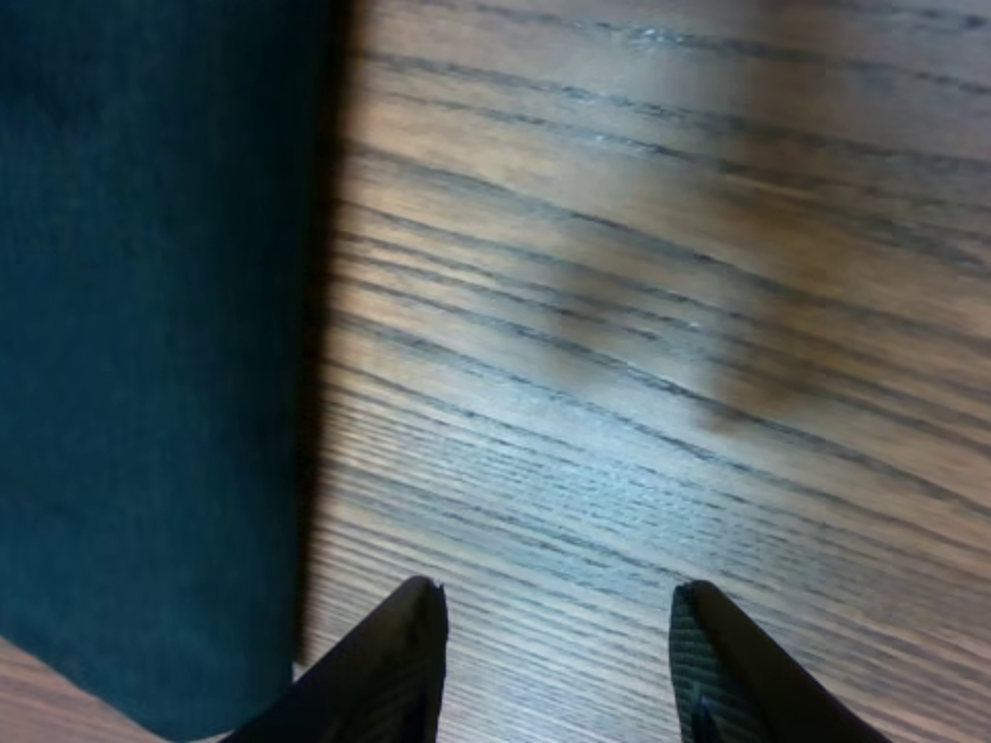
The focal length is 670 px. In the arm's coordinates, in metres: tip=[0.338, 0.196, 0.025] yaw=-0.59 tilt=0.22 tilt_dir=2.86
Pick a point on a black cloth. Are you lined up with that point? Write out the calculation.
Black cloth: pixel (110, 116)
Spot straight below the gripper: (593, 476)
Gap right in the image ≈ -0.065 m
Gap up in the image ≈ 0.063 m
Image right, in the arm's axes = (cos(yaw), sin(yaw)) = (cos(-0.59), sin(-0.59)) = (0.831, -0.556)
Image up, in the arm's axes = (-sin(yaw), cos(yaw)) = (0.556, 0.831)
Move = gap right * image right + gap up * image up = -0.065 * (0.831, -0.556) + 0.063 * (0.556, 0.831) = (-0.019, 0.088) m
Target = tip + move = (0.338, 0.196) + (-0.019, 0.088) = (0.319, 0.284) m
Length of the move = sqrt((-0.019)^2 + 0.088^2) = 0.090 m
Lined up (within 0.02 m)? 0.090 >= 0.02, so no
